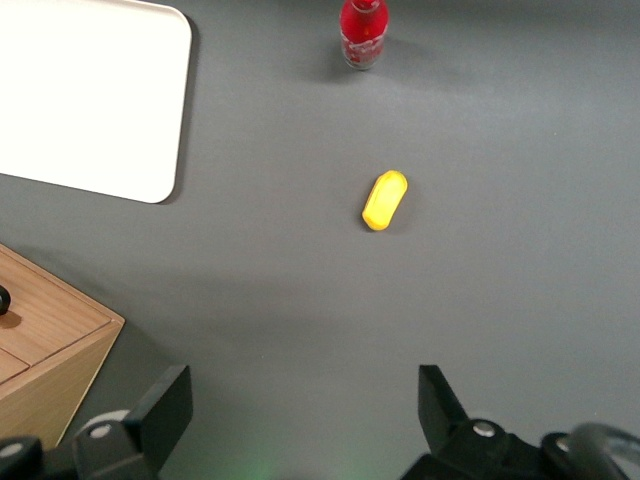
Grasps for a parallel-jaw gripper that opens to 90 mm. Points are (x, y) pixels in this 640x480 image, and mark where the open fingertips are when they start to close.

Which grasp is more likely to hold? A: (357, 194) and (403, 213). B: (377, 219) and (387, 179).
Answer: A

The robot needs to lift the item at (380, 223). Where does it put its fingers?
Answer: [[364, 190], [400, 208]]

